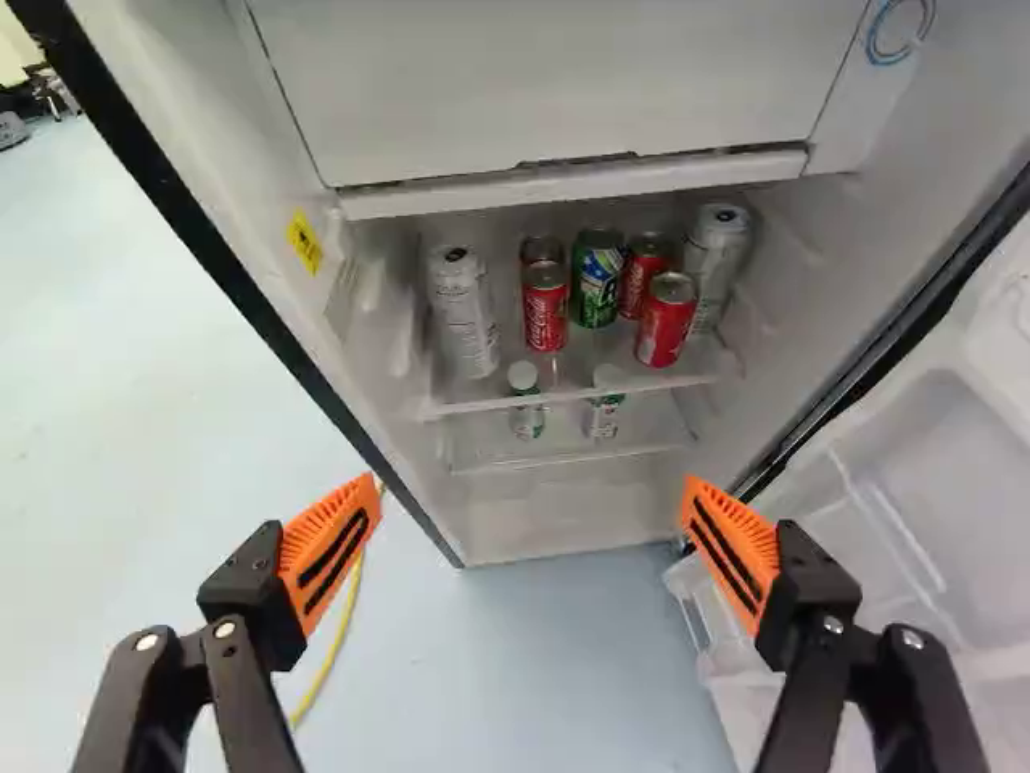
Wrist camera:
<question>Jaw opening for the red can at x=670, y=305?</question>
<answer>52 millimeters.</answer>
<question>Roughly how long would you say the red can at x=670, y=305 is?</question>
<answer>105 millimeters.</answer>
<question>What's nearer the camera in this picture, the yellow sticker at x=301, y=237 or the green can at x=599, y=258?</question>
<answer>The yellow sticker.</answer>
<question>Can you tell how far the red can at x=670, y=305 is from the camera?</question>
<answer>403 millimeters.</answer>
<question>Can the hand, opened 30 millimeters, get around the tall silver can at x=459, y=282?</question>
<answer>No.</answer>
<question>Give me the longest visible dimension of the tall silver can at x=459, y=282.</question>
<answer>152 millimeters.</answer>
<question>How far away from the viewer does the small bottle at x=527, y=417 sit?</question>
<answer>573 millimeters.</answer>
